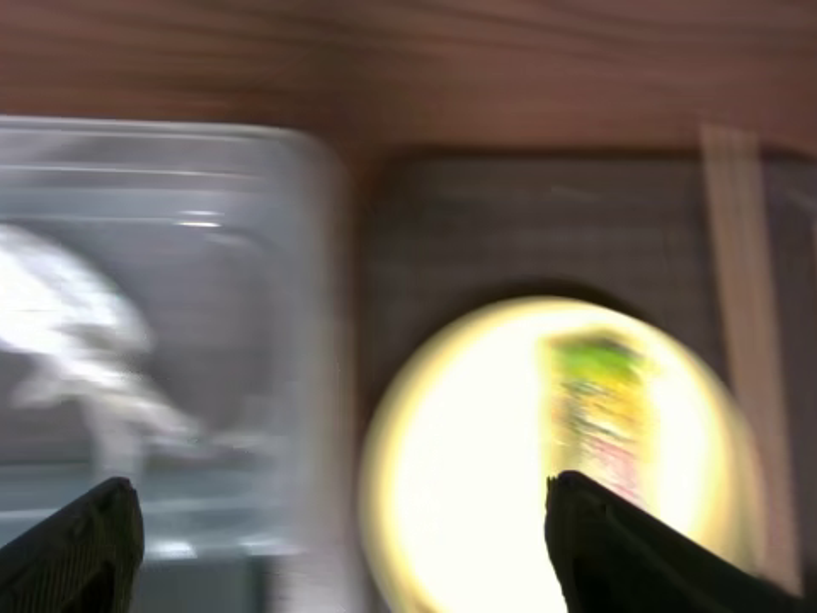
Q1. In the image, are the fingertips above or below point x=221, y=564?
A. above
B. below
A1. A

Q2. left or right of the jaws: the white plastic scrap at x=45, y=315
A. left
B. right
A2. A

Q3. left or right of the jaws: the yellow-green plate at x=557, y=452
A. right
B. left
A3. A

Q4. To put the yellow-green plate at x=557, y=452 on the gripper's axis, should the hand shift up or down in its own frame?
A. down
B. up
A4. A

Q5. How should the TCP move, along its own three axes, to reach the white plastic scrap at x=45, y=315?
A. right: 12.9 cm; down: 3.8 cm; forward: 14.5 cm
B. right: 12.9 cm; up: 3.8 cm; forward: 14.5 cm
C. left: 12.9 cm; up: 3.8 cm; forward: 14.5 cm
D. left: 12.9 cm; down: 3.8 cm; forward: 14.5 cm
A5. D

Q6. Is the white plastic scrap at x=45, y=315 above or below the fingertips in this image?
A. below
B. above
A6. B

